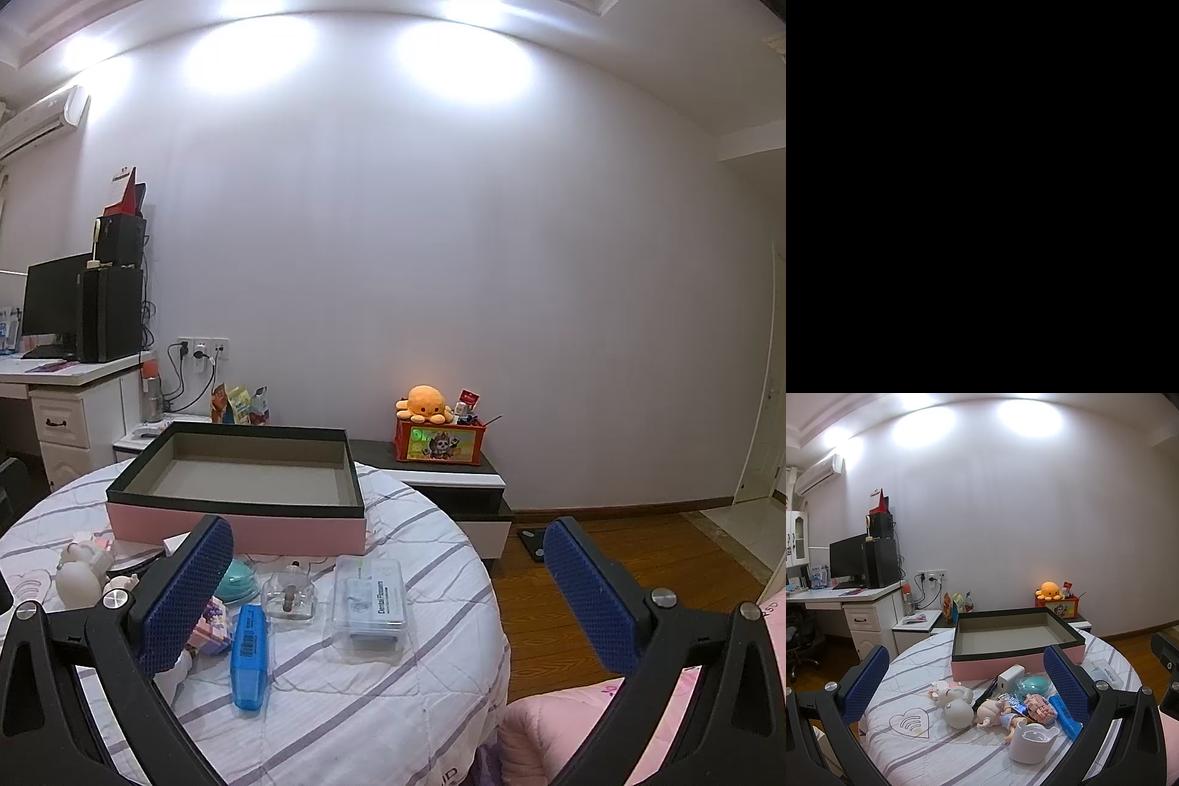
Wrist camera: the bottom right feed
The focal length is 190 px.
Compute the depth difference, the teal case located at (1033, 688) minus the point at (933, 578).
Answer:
-1241 mm.
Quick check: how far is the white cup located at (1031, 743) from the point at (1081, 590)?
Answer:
1584 mm.
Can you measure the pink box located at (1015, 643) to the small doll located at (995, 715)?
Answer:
250 mm.
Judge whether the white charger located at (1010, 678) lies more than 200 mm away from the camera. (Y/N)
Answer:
Y.
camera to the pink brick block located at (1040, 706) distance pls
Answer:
209 mm.
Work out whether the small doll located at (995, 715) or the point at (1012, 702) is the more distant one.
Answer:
The point at (1012, 702).
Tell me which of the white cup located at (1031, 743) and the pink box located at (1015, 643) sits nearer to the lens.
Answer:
The white cup.
